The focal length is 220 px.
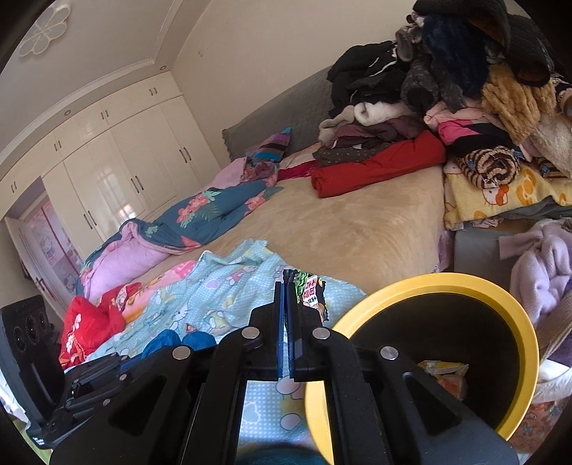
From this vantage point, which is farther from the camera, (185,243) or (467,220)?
(185,243)

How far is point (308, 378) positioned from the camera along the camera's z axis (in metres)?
0.067

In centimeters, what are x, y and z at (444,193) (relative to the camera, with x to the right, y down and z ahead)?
(54.0, -14.1, 58.5)

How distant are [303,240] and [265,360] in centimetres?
52.8

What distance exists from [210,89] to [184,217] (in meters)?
2.093

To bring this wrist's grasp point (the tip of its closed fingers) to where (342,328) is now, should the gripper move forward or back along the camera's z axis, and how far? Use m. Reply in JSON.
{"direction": "forward", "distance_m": 0.126}

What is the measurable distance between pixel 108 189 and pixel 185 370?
10.043ft

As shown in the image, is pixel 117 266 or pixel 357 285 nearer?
pixel 357 285

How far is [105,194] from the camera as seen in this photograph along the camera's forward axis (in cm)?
206.0

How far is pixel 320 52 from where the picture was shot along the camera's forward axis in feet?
3.958

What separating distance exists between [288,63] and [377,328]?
1.952 meters

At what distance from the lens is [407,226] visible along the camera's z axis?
0.458 m

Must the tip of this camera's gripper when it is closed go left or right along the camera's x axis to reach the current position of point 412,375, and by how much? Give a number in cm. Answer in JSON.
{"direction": "right", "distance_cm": 4.2}

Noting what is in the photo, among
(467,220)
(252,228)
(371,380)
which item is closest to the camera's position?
(371,380)

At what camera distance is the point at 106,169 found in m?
2.031

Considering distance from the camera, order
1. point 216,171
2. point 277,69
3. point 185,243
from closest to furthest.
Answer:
point 185,243
point 277,69
point 216,171

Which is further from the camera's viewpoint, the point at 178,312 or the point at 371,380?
the point at 178,312

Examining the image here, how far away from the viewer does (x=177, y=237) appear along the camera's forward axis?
1034mm

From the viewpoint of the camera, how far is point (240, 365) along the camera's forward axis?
0.065m

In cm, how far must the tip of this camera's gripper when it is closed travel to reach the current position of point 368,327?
19.6

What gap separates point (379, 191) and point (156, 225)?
1221 millimetres

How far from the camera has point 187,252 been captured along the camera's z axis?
102.3 cm

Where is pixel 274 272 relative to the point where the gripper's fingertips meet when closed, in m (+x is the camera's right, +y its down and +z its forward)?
(-0.022, 0.046, 0.346)

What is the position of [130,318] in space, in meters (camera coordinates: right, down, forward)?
(-0.542, 0.292, 0.590)

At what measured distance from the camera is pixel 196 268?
2.277 feet

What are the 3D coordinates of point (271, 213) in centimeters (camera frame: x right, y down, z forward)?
(-5.6, -9.3, 94.4)

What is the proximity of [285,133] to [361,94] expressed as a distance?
0.931 meters
